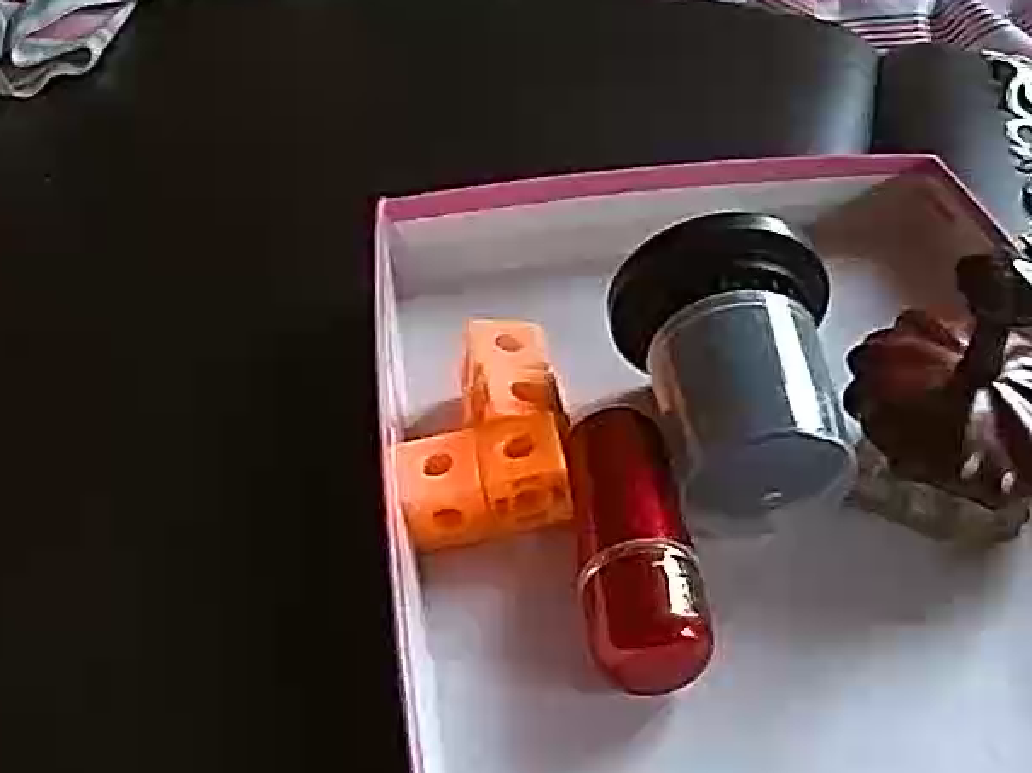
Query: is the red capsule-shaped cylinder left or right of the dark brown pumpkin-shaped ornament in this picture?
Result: left
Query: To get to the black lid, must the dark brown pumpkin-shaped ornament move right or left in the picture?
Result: left
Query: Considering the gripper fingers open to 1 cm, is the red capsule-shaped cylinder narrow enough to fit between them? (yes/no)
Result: no
